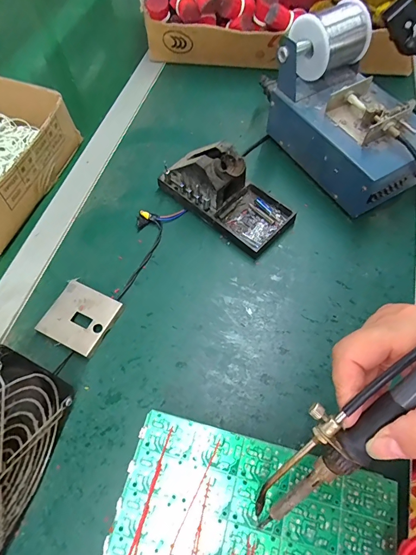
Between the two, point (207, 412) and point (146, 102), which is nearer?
point (207, 412)

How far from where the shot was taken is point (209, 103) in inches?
21.92

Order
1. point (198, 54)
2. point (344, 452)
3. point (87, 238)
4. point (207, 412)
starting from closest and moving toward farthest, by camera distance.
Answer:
point (344, 452) → point (207, 412) → point (87, 238) → point (198, 54)

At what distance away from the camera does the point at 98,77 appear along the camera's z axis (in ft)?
2.526

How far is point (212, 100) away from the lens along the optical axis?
1.845 feet

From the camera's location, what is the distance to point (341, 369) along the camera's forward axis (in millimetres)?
197

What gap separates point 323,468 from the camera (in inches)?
8.08

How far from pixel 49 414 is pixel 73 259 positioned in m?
0.182

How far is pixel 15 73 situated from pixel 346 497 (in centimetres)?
87.1

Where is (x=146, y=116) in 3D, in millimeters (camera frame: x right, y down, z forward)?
(-92, -242, 543)

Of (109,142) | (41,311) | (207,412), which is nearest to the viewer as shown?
(207,412)

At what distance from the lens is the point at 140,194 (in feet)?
1.539

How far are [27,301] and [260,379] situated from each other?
265 millimetres

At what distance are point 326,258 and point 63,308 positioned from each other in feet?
0.964

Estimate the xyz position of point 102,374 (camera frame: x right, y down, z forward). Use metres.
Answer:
(-0.103, 0.095, 0.352)

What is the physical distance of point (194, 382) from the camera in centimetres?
34.8

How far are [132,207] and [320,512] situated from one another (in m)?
0.369

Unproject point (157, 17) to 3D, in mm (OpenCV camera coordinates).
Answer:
(-78, -400, 556)

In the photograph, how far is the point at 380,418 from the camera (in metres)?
0.189

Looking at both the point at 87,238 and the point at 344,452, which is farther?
the point at 87,238

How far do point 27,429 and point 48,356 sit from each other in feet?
0.326

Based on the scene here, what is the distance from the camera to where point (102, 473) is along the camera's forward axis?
12.29 inches

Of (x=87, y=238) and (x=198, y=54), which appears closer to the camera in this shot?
(x=87, y=238)
